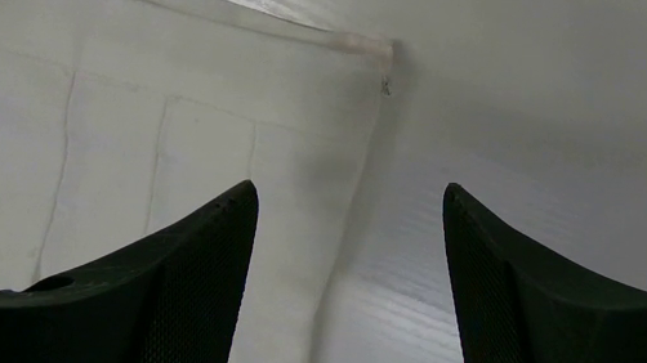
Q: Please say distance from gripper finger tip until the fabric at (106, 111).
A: 11cm from the fingertips.
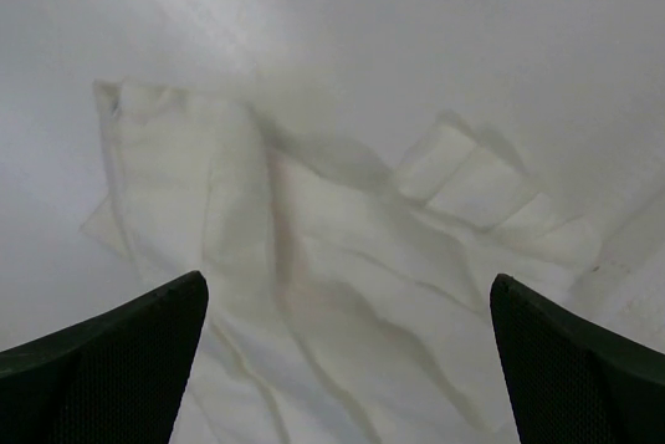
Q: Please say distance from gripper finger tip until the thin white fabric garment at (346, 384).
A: 20cm from the fingertips.
